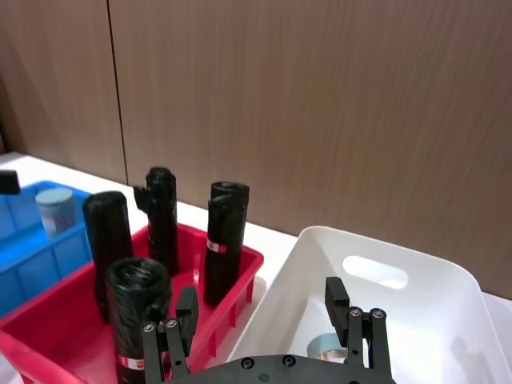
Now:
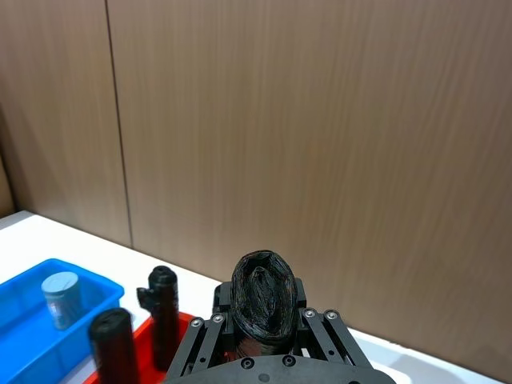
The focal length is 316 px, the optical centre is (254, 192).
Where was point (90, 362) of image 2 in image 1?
hidden
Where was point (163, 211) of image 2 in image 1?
[159, 140]
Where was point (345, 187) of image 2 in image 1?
[345, 95]
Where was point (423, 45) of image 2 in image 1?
out of view
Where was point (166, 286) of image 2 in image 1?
[163, 183]
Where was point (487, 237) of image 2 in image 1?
[489, 136]
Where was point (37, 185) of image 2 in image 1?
[28, 124]
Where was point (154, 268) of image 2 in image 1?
[152, 168]
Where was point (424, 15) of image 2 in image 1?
out of view
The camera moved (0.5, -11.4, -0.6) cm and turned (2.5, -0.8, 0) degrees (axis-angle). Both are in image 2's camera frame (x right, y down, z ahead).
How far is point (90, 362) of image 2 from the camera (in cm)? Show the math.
Match in image 1: hidden, so can't triangulate
Depth: about 46.2 cm
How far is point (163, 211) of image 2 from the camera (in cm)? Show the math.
Match in image 1: (159, 140)
Lens distortion: small
With the camera's turn undone = (159, 140) rotated by (-2.5, 0.8, 0) degrees = (164, 154)
Disparity in y = 154 - 211 = -57 px
Pixels from centre = 154 - 192 = -38 px
Depth = (focal length * move down - pixels from centre * move ahead) / disparity = (316 * (-11.4) - (-38) * (-0.6)) / (-57) = (-3602.4 - 22.8) / (-57) = -3625.2 / (-57) = 63.6 cm
